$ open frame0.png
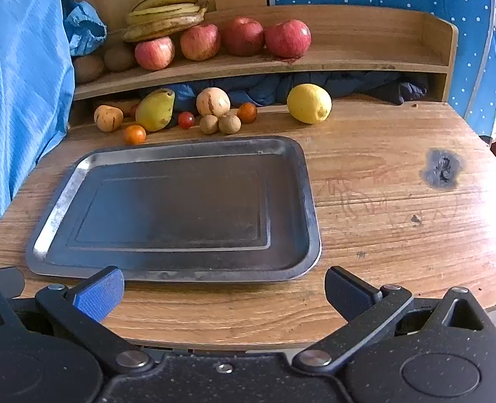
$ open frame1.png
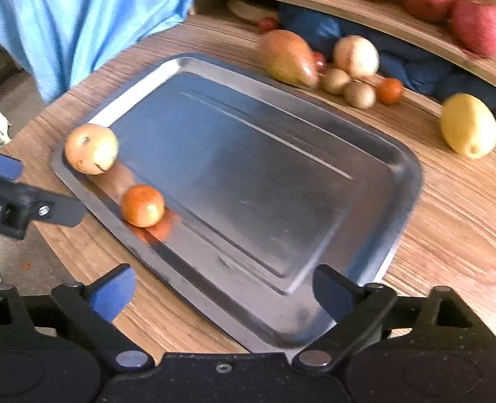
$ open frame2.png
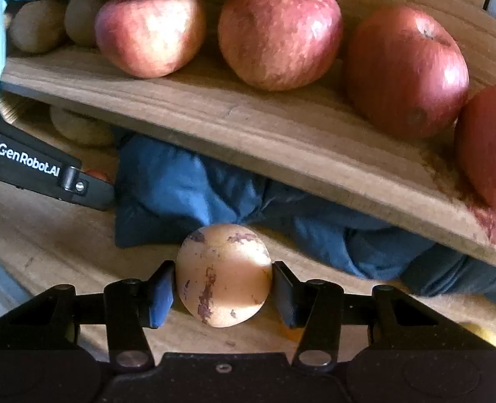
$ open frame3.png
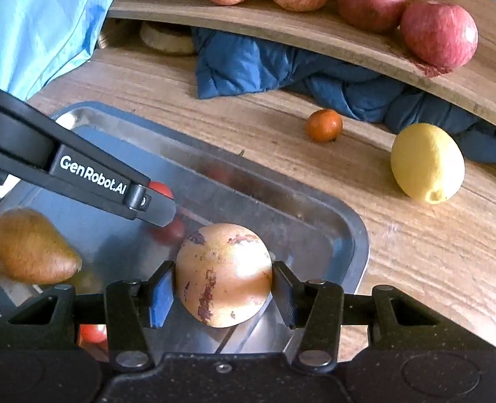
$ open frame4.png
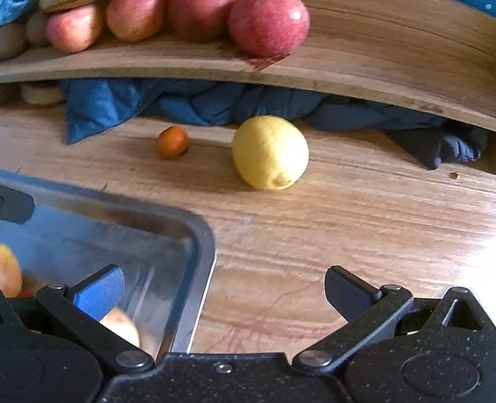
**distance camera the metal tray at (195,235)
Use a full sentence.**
Relative to the camera, the metal tray at (195,235) sits at a depth of 0.218 m.

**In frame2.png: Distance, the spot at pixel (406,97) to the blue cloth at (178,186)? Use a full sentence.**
As the crow flies, the spot at pixel (406,97) to the blue cloth at (178,186) is 0.126 m.

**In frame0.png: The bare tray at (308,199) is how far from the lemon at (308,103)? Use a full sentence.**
Measured in 3D, the distance from the lemon at (308,103) to the bare tray at (308,199) is 0.153 m.

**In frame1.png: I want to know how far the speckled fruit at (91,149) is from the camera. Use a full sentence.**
Measured from the camera, the speckled fruit at (91,149) is 0.234 m away.

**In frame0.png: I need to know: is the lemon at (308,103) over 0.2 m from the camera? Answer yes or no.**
yes

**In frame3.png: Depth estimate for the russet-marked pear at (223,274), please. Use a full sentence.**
Seen from the camera, the russet-marked pear at (223,274) lies at a depth of 0.122 m.

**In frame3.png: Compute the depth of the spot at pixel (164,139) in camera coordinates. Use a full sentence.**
In camera coordinates, the spot at pixel (164,139) has a depth of 0.240 m.

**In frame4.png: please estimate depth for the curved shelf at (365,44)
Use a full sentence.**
The curved shelf at (365,44) has a depth from the camera of 0.269 m.

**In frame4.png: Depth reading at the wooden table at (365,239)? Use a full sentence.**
The range from the camera to the wooden table at (365,239) is 0.228 m.

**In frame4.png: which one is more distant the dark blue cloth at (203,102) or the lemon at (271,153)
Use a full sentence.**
Between the lemon at (271,153) and the dark blue cloth at (203,102), the one that lies farther from the camera is the dark blue cloth.

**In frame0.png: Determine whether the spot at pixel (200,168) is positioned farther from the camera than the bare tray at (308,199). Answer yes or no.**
yes

